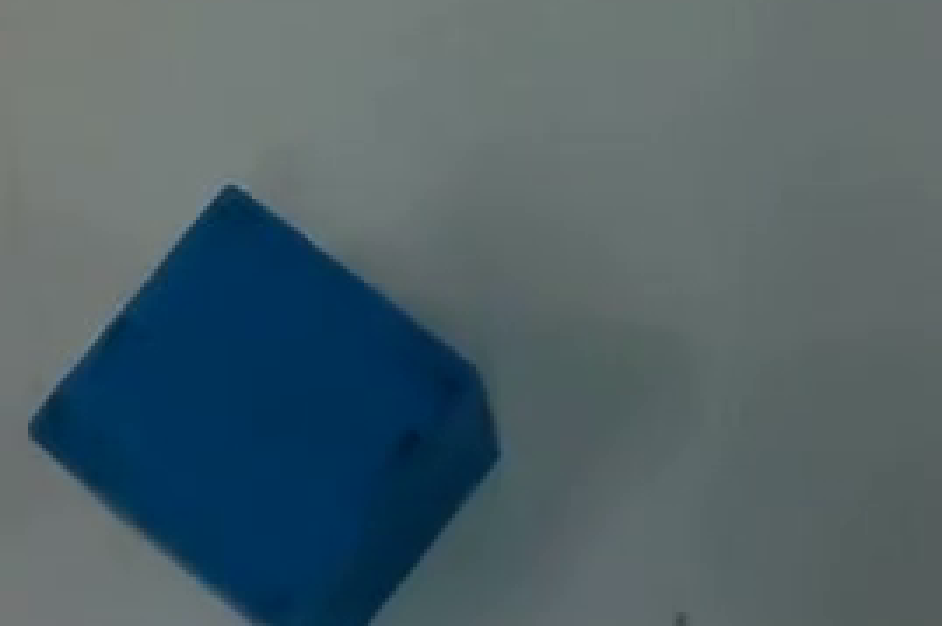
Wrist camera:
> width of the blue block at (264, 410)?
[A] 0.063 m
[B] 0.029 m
A
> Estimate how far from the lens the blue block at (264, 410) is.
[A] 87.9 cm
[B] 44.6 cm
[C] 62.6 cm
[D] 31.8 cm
D
